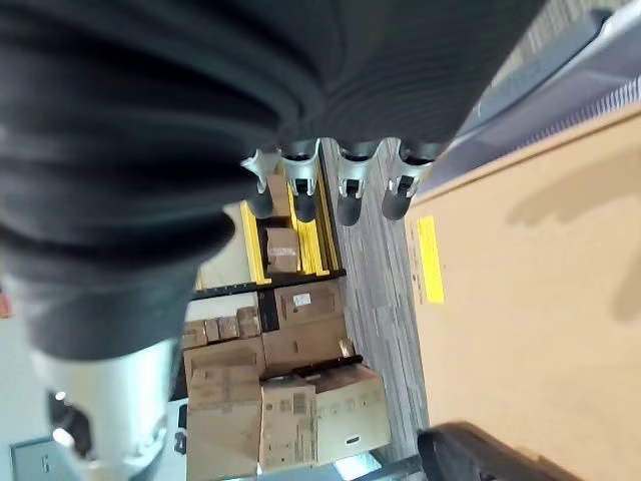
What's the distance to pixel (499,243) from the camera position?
Estimated at 33.0 centimeters.

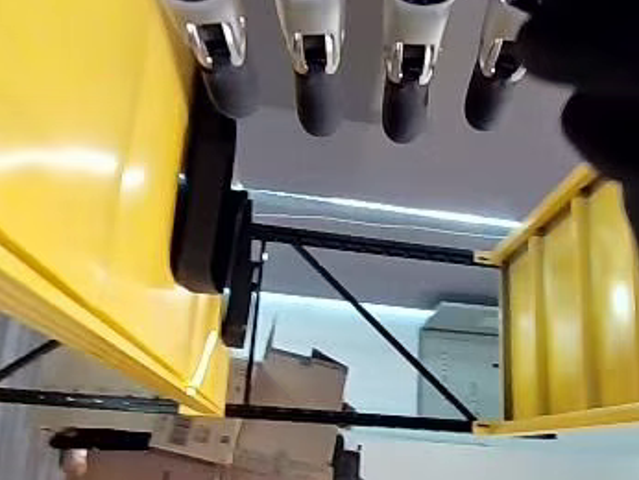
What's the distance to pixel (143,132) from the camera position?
Estimated at 45.8 centimeters.

